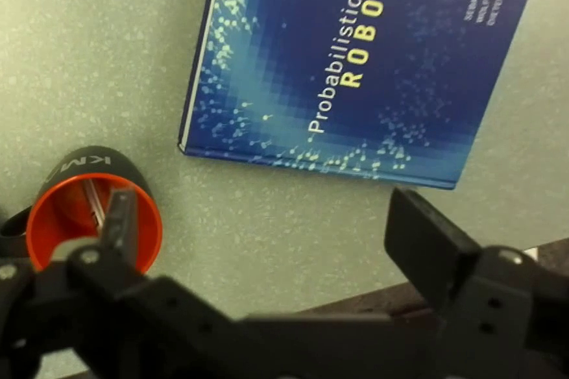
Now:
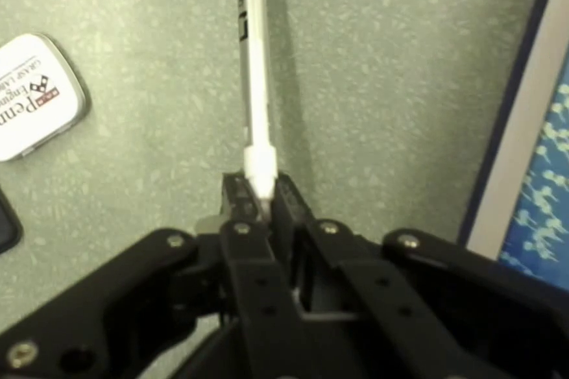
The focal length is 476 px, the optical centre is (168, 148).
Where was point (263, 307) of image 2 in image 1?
on the gripper
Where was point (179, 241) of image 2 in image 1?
on the gripper
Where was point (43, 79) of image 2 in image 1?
out of view
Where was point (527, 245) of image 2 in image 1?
[214, 63]
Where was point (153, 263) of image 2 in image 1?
on the gripper
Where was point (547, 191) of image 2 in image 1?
[221, 29]
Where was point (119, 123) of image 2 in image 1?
out of view
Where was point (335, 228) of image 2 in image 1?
on the gripper
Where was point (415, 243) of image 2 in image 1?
on the gripper
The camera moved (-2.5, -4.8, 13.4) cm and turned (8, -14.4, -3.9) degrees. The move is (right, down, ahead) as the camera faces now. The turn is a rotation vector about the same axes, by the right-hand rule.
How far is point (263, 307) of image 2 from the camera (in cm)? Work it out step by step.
Match in image 1: it moves with the camera, so can't triangulate
Depth by eye ≈ 9.0 cm
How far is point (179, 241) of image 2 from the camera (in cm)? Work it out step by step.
Match in image 1: it moves with the camera, so can't triangulate
Depth by eye ≈ 12.0 cm
